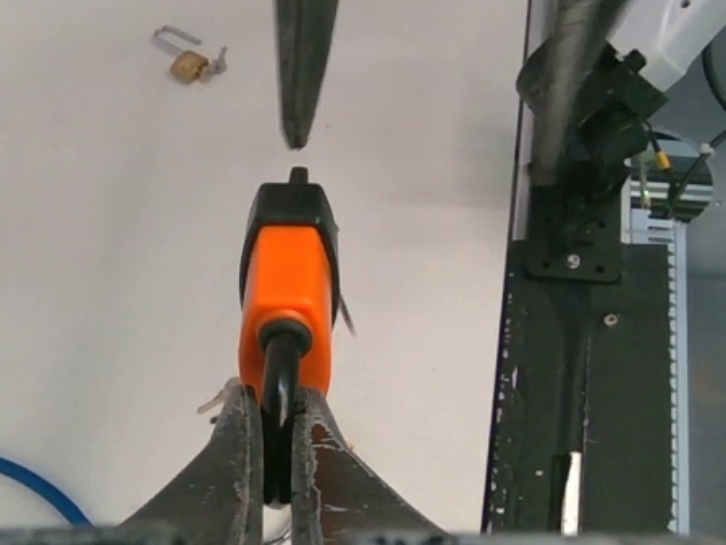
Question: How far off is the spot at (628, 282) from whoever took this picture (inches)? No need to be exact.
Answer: Somewhere near 22 inches.

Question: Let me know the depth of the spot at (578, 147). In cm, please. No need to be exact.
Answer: Roughly 50 centimetres.

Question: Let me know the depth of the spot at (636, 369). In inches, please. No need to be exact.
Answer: About 21 inches.

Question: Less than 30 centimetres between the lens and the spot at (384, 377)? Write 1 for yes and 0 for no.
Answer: 0

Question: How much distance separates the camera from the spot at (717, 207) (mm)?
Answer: It's about 582 millimetres away.

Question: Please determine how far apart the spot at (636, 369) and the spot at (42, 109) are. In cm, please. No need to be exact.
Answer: That's roughly 61 centimetres.

